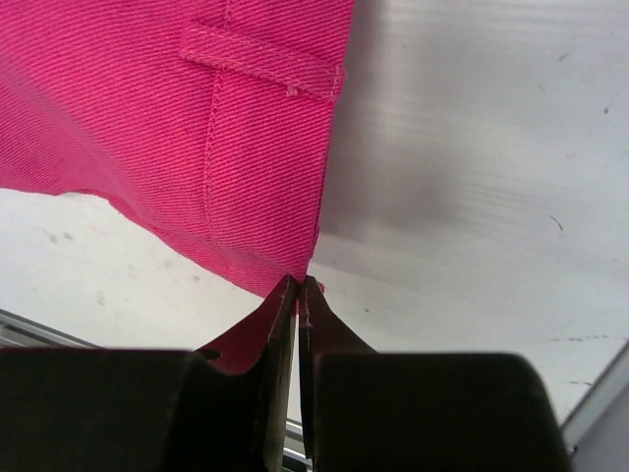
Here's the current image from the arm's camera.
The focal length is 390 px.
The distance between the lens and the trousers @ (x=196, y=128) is 13.1 cm.
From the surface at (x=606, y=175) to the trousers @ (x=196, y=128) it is 15.6 cm.
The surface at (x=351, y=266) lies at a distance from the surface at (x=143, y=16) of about 14.1 cm.
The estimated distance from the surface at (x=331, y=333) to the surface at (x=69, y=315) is 30.3 cm.
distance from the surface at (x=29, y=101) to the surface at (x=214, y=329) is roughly 16.7 cm
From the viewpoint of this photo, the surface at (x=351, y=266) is 20.5 cm away.
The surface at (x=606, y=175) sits 14.9 cm from the camera.
